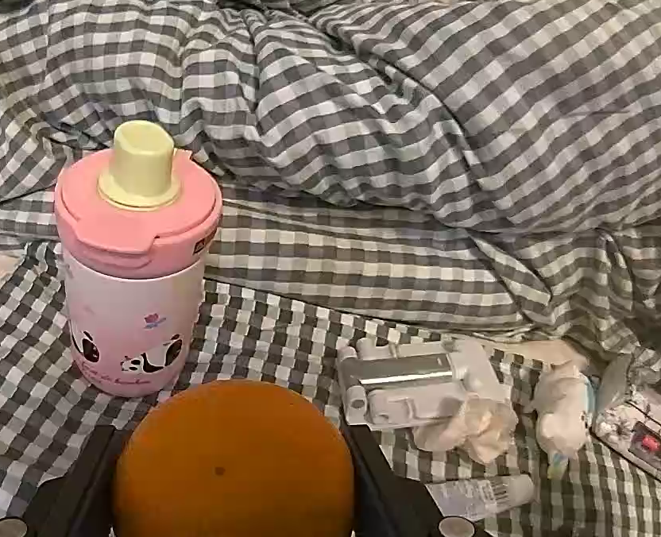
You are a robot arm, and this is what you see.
So how far away from us is pixel 167,291 in this picture? Reply in plain English.
=> The depth is 9.2 in.
What's the depth to pixel 444,402? Reply in plain English.
=> 11.3 in from the camera.
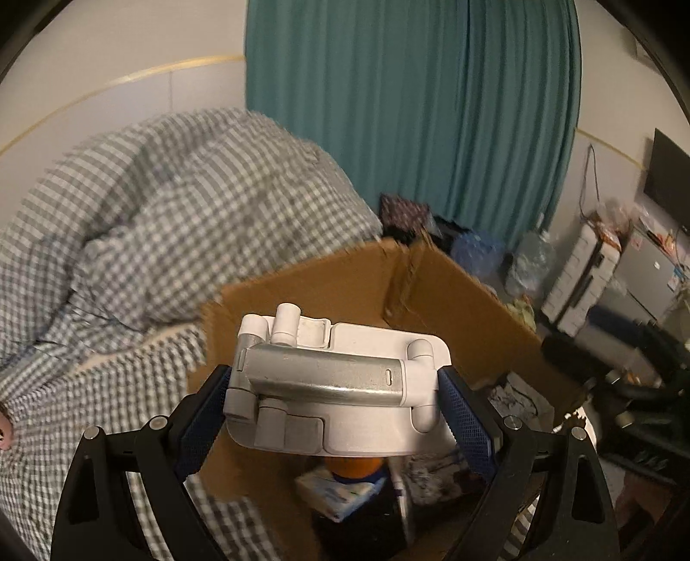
So how far away from us is pixel 146,159 in this picture? Reply in plain English.
=> The depth is 11.5 in.
What's the depth to pixel 403,118? Reply in plain English.
=> 56.9 in from the camera.
